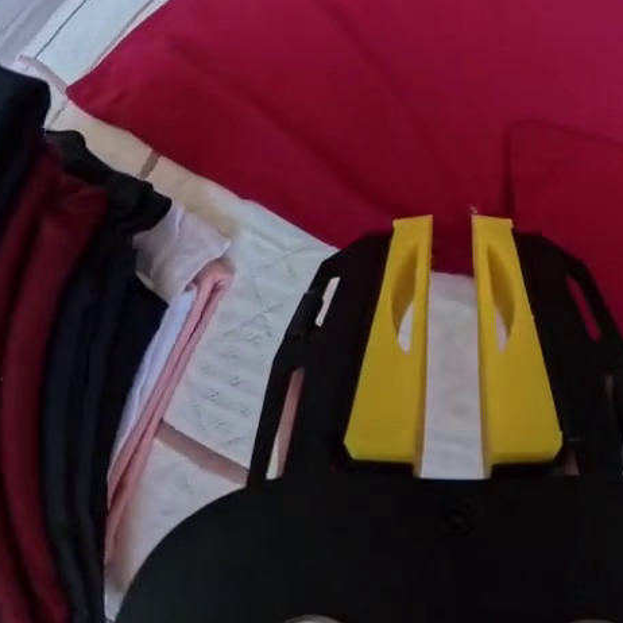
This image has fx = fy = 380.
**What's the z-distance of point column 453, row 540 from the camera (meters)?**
0.048

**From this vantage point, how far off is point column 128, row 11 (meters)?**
0.373

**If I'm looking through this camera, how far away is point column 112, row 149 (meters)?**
0.303

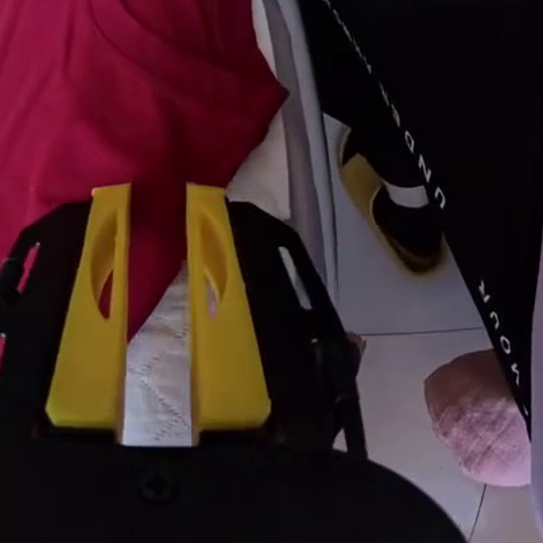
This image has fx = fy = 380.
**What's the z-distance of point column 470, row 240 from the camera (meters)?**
0.205

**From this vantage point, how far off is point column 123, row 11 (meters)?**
0.178

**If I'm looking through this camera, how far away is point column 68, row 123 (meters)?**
0.174

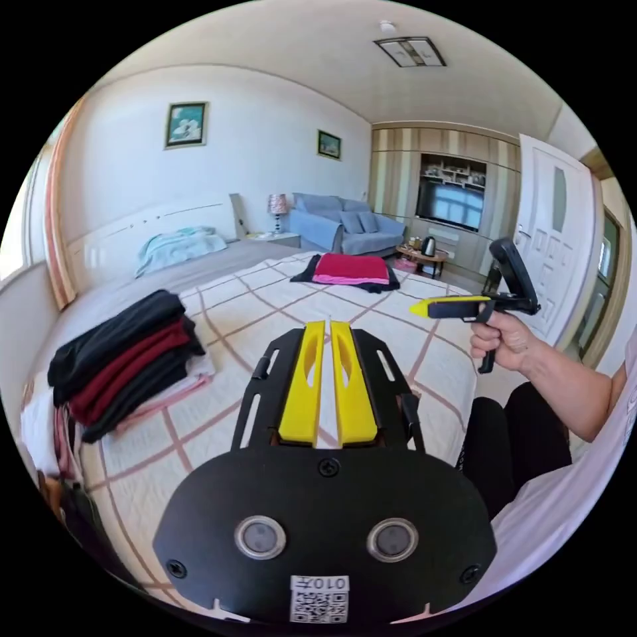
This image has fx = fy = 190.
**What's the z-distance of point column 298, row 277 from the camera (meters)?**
0.746

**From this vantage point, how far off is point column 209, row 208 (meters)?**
1.556

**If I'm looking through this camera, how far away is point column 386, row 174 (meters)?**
2.901

